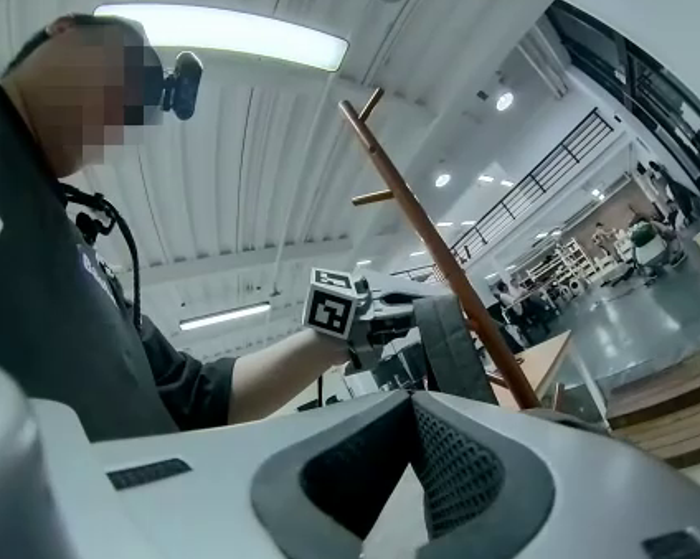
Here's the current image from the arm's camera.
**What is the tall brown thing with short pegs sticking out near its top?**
A wooden coat rack

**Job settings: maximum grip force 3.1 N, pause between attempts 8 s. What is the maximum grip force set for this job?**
The maximum grip force is 3.1 N.

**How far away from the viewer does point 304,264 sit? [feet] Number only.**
11.5

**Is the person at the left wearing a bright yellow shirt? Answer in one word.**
No

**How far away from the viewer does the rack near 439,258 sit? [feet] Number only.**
1.3

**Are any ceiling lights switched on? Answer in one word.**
Yes

